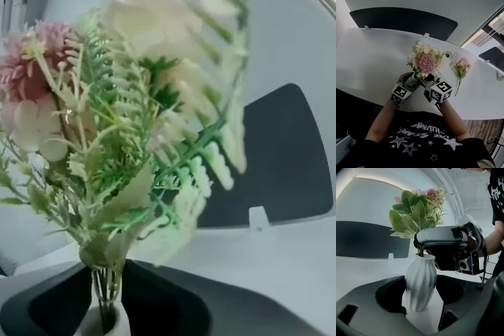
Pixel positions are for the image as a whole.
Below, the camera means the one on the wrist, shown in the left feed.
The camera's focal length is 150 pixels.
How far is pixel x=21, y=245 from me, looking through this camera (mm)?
~512 mm
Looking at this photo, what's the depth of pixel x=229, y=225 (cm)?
~37.8 cm
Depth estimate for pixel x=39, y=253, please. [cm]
~57.1 cm
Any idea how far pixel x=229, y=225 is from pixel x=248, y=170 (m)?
~0.146 m
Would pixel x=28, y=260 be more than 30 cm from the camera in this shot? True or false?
true
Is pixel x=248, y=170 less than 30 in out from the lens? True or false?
true
